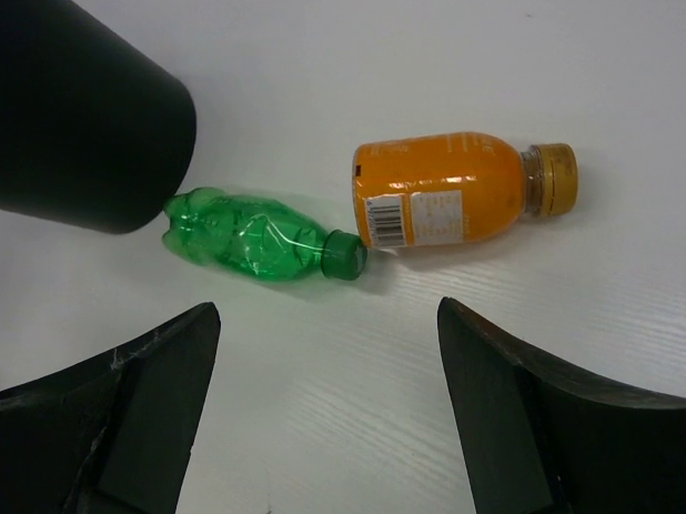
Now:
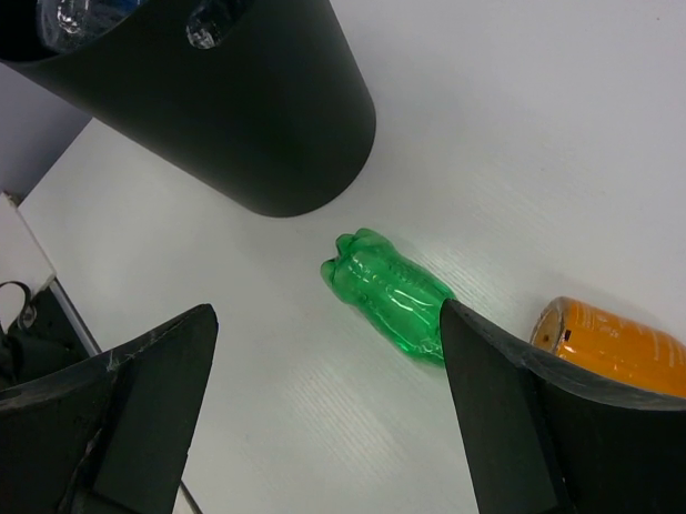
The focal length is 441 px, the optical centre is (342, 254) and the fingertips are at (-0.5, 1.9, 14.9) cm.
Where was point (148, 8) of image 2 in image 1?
out of view
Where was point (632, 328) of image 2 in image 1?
[424, 139]
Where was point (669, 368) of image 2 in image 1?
[465, 153]
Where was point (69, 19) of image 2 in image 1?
out of view
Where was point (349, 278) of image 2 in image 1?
[201, 241]
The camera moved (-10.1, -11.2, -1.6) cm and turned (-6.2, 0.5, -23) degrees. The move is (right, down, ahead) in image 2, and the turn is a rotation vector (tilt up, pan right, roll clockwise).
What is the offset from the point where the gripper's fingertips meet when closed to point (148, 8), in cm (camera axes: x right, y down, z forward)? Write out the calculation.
Same point in image 1: out of view, so can't triangulate
Depth by eye ≈ 19.3 cm
Right of the camera ≈ -8.7 cm
Down from the camera ≈ -10.9 cm
From the fingertips = (right, down, depth) − fingertips = (-8.7, -10.9, 19.3) − (-0.5, 1.9, 14.9) = (-8.2, -12.8, 4.4) cm
Would closing now pinch that exact spot? no
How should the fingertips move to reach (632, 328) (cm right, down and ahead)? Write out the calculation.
Same point in image 1: (424, 139)
Lens distortion: small
Without the rotation = (424, 139) rotated by (6.2, -0.5, 23) degrees = (472, 130)
Parallax in y = 130 − 328 = -198 px
Pixels from centre = 130 − 254 = -124 px
Depth = (focal length × move down − pixels from centre × move ahead) / parallax = (441 × (-11.2) − (-124) × (-1.6)) / (-198) = (-4939.2 − 198.4) / (-198) = -5137.6 / (-198) = 25.9 cm
Right of the camera ≈ 17.2 cm
Down from the camera ≈ 4.4 cm
From the fingertips = (right, down, depth) − fingertips = (17.2, 4.4, 25.9) − (-0.5, 1.9, 14.9) = (17.7, 2.5, 11.0) cm
Would closing now pinch that exact spot? no
